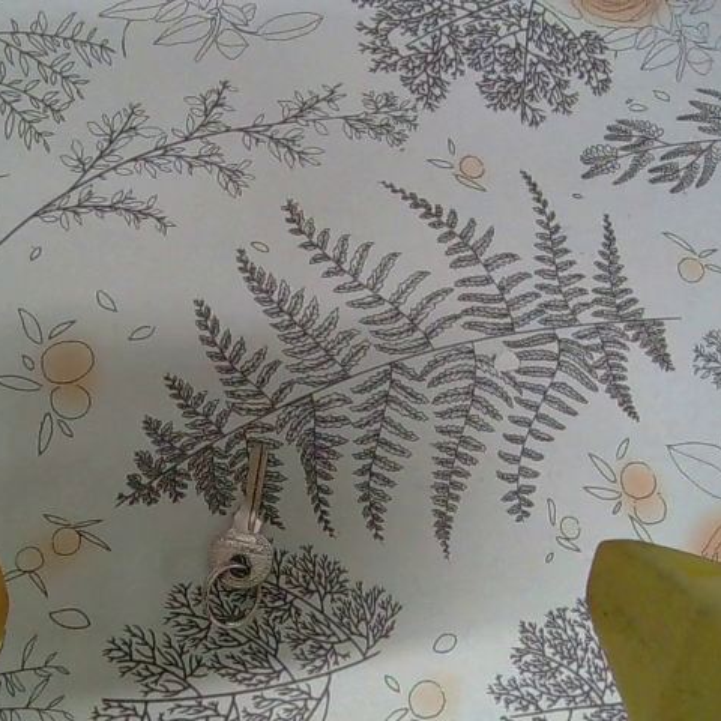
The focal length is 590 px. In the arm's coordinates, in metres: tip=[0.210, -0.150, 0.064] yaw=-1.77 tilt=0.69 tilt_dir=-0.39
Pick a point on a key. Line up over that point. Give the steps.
Key: at (244, 547)
Where the gripper would land: (261, 546)
Gap right in the image ≈ -0.005 m
Gap up in the image ≈ 0.000 m
Image right, in the arm's axes = (cos(yaw), sin(yaw)) = (cos(-1.77), sin(-1.77)) = (-0.198, -0.980)
Image up, in the arm's axes = (-sin(yaw), cos(yaw)) = (0.980, -0.198)
Move = gap right × image right + gap up × image up = -0.005 × (-0.198, -0.980) + 0.000 × (0.980, -0.198) = (0.001, 0.005) m
New position = tip + move = (0.210, -0.150) + (0.001, 0.005) = (0.211, -0.145) m
Distance to move = √(0.001² + 0.005²) = 0.005 m
Lined up before moving (within 0.02 m)? 0.005 < 0.02, so yes
